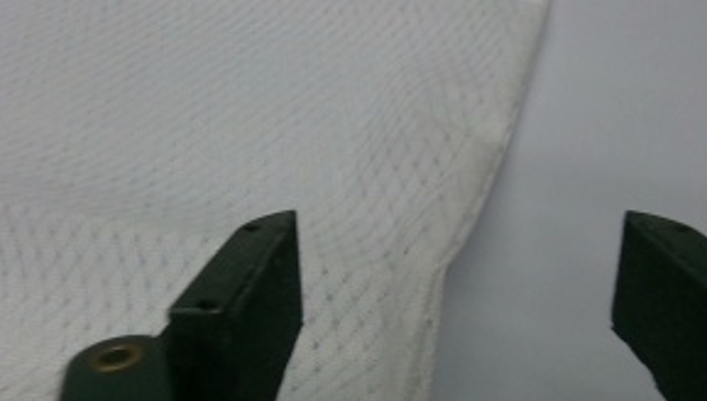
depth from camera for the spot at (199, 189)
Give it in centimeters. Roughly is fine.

about 18 centimeters

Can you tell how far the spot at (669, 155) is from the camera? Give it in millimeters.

about 171 millimeters

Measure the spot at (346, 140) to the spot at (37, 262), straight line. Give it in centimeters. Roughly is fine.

about 10 centimeters

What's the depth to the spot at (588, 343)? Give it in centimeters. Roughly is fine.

about 14 centimeters

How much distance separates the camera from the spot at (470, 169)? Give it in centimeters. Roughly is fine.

about 17 centimeters

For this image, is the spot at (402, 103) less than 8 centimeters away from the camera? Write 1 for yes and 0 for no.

0

